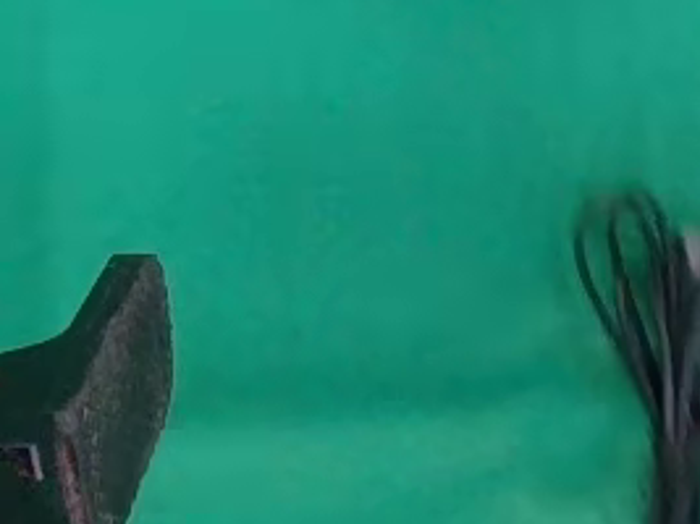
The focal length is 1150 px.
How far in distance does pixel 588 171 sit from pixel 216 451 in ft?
0.45

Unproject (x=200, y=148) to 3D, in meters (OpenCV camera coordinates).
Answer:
(-0.042, -0.033, 0.339)

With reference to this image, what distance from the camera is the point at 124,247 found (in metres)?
0.34

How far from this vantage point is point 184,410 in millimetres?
333

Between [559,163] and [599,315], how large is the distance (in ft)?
0.15

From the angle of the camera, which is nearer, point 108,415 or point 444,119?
point 108,415

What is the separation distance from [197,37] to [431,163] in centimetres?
7.8

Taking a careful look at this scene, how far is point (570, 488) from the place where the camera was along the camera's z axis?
33.5 cm

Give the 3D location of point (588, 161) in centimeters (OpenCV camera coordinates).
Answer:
(7.3, -3.1, 34.2)

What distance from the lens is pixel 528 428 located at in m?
0.34

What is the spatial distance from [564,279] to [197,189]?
4.37 inches

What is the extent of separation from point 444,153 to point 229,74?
67mm

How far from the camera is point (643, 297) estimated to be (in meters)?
0.34

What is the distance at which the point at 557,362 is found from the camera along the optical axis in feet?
1.11

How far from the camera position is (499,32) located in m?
0.34

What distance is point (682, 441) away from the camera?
330 mm

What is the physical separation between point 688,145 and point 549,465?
4.18 inches

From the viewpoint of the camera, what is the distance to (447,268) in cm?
33.8

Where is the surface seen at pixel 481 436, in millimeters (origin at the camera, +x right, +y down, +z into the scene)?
(39, 51, 335)
